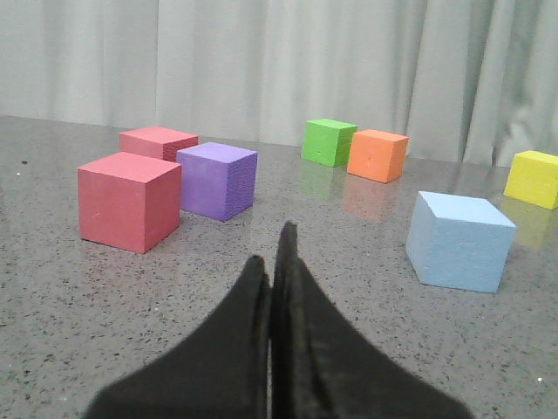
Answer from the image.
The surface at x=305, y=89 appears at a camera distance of 29 inches.
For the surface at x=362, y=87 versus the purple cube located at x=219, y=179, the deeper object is the surface at x=362, y=87.
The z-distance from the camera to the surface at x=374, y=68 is 29 inches.
